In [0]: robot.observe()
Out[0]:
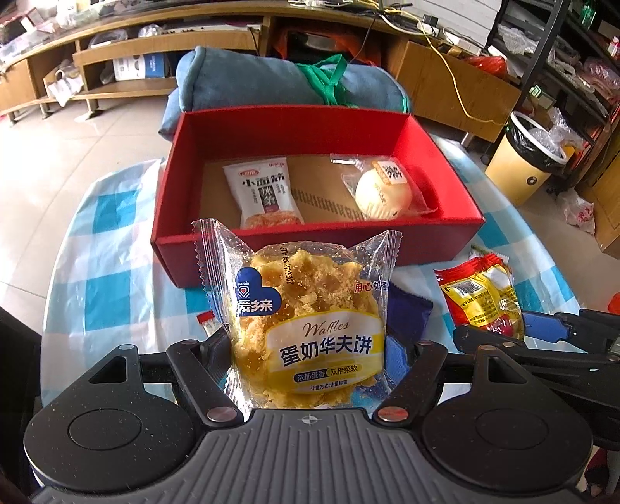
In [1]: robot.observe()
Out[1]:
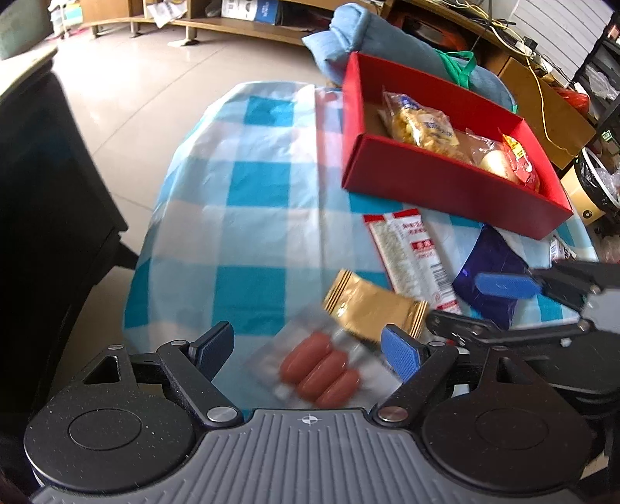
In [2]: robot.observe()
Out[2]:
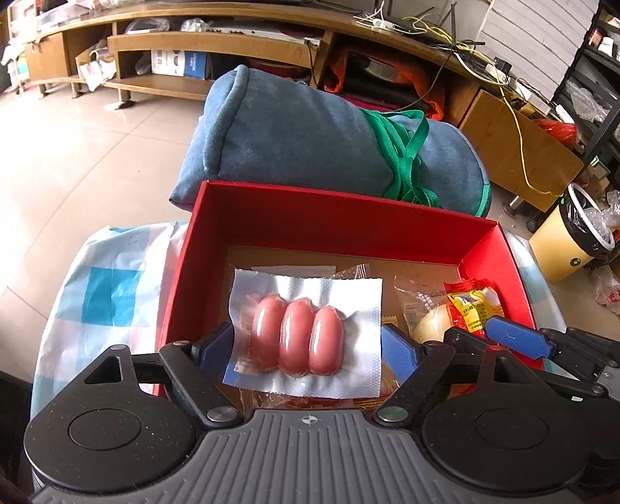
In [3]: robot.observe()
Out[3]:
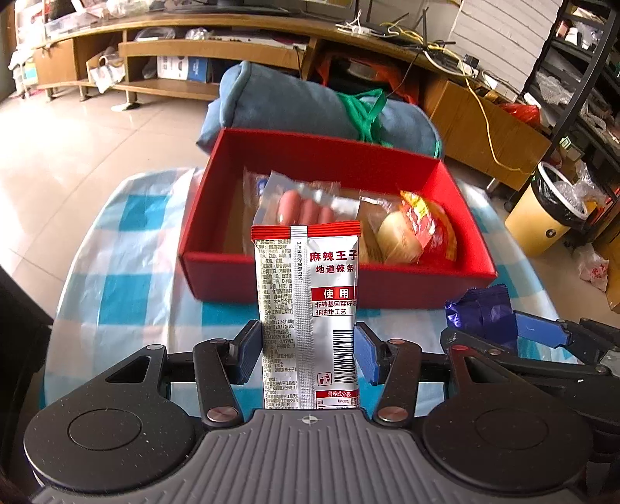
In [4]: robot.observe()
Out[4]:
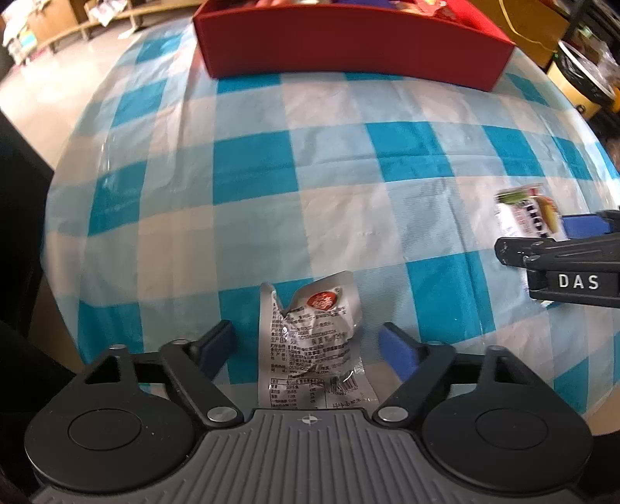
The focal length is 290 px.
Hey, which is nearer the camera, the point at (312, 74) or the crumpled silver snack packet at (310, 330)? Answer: The crumpled silver snack packet at (310, 330).
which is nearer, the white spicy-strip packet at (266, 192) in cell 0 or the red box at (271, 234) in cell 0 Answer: The red box.
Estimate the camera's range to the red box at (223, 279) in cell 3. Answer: Approximately 219 mm.
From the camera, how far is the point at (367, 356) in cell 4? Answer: Approximately 154 mm.
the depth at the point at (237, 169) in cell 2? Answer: Approximately 220 mm.
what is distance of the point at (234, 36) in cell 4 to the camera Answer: Approximately 172 mm.
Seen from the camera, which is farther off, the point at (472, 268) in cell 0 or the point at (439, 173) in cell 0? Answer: The point at (439, 173) in cell 0.
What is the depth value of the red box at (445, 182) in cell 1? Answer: Approximately 235 mm.
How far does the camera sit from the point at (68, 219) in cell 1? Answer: Approximately 230 mm.
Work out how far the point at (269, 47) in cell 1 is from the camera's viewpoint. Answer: Approximately 876 mm.
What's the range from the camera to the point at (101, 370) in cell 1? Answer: Approximately 73 mm.
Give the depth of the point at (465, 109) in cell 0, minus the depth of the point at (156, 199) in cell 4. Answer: 555 mm.
